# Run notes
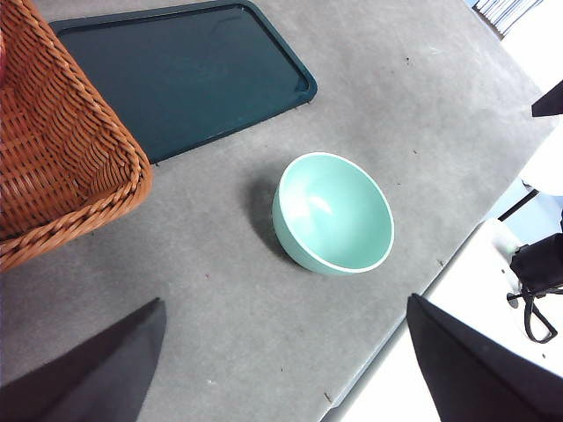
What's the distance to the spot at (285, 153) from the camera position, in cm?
44
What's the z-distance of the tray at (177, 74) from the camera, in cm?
41
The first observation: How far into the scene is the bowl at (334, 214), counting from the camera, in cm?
42
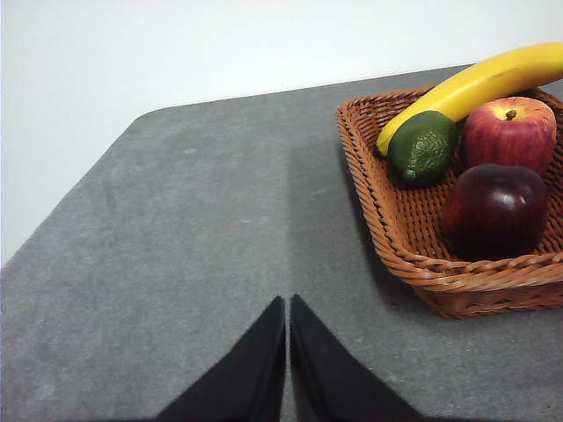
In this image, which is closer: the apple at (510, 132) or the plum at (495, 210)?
plum
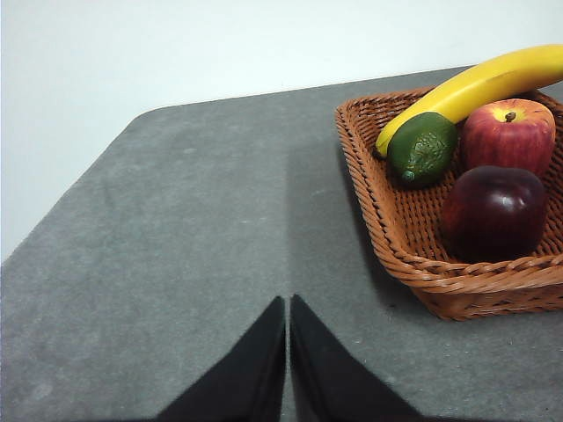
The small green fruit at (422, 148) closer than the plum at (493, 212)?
no
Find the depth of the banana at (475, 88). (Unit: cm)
38
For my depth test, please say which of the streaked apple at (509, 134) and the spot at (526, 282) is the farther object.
streaked apple at (509, 134)
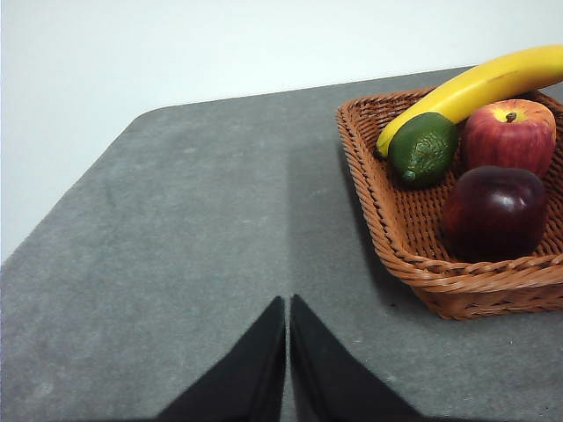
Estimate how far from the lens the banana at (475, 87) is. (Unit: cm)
38
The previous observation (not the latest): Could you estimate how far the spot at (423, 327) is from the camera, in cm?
25
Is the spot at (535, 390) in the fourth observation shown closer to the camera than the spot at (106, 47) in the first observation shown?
yes
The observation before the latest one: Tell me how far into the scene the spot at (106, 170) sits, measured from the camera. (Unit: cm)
52
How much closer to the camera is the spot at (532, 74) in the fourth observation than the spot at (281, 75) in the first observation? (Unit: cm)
13
